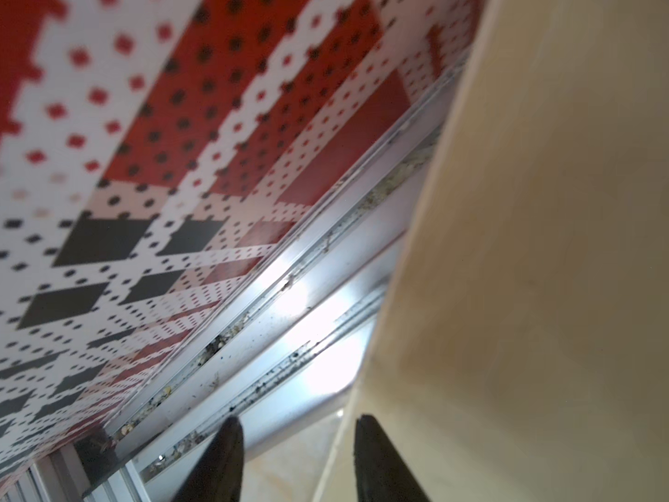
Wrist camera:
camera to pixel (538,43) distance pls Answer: approx. 9.7 cm
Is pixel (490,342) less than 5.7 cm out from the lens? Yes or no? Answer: no
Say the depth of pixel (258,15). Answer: approx. 6.2 cm
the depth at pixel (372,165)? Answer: approx. 16.5 cm
